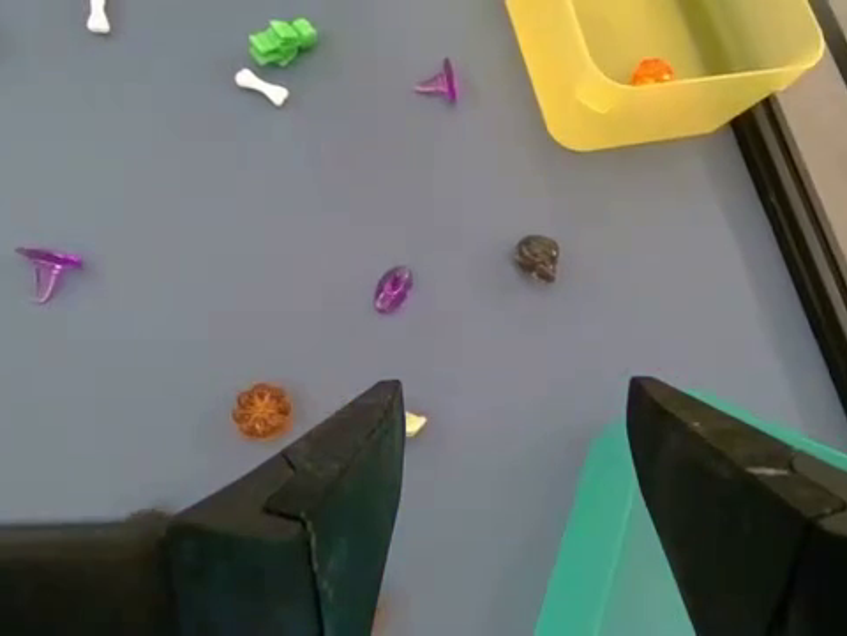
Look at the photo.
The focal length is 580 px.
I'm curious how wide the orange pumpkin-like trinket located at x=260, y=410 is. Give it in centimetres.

Something like 2.4 centimetres.

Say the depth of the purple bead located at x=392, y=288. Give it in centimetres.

About 26.9 centimetres.

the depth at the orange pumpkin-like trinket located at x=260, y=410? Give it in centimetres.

It's 24.0 centimetres away.

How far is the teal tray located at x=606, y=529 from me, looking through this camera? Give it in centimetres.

I'd estimate 21.5 centimetres.

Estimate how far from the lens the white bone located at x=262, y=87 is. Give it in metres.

Close to 0.280 metres.

